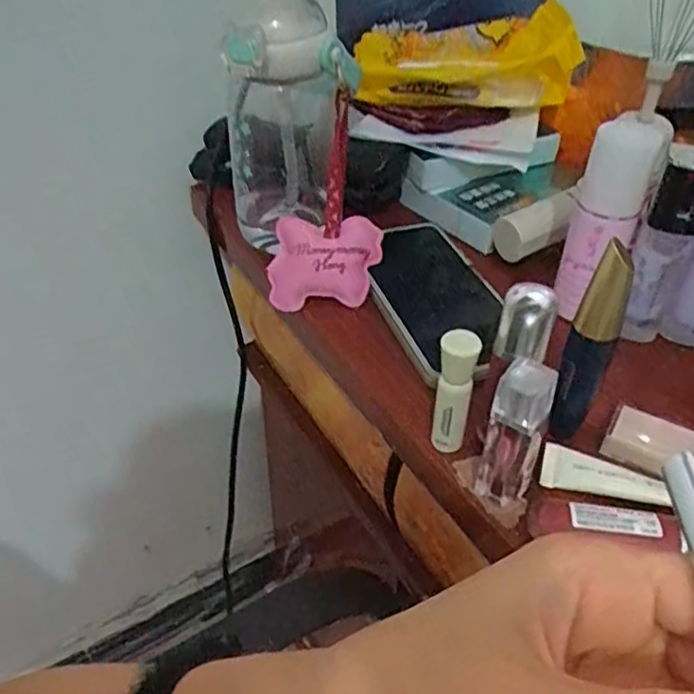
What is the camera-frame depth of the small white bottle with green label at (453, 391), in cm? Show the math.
Edge pixels: (462, 329), (449, 453)
Physical span across the view ≈ 6.4 cm
Apparent span = √((462 - 449)² + (453 - 329)²) = 125 px
Focal length ≈ 650 px
Depth = focal length · physical span / apparent span = 650 · 6.4 / 125 = 33.3 cm
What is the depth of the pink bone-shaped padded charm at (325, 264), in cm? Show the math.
Edge pixels: (270, 262), (380, 262)
Physical span across the view ≈ 7.6 cm
Apparent span = 380 - 270 = 110 px
Depth = focal length · physical span / apparent span = 650 · 7.6 / 110 = 44.9 cm
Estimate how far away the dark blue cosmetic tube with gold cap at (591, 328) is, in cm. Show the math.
Edge pixels: (623, 245), (558, 442)
Physical span across the view ≈ 10.2 cm
Apparent span = √((623 - 558)² + (442 - 245)²) = 207 px
Depth = focal length · physical span / apparent span = 650 · 10.2 / 207 = 32.0 cm
